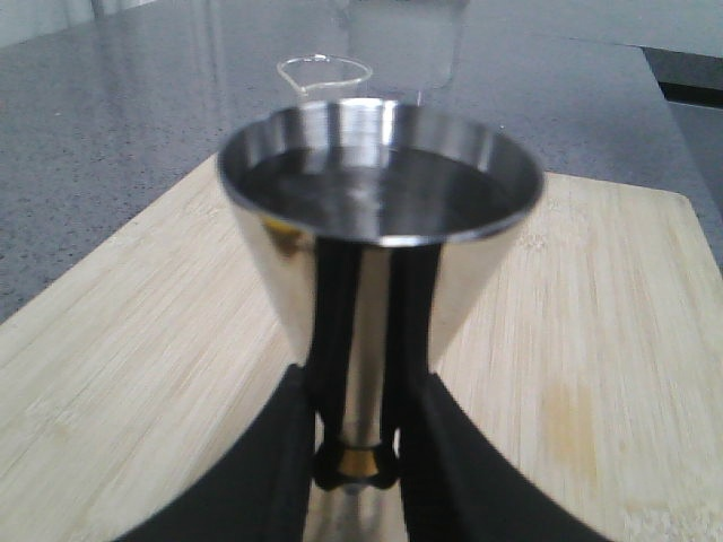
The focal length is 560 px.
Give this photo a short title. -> Gripper and metal jigger over a wooden board
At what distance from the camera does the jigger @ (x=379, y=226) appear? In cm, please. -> I'd say 10.0 centimeters.
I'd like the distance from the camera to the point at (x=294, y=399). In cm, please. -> It's roughly 9.6 centimeters from the lens.
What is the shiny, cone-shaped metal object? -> a steel jigger
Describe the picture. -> A black gripper is at a shiny metal jigger above a light wooden board, with clear glass containers behind it on a dark speckled countertop.
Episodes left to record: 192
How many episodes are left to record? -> 192 episodes
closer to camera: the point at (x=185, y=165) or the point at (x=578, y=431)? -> The point at (x=578, y=431) is in front.
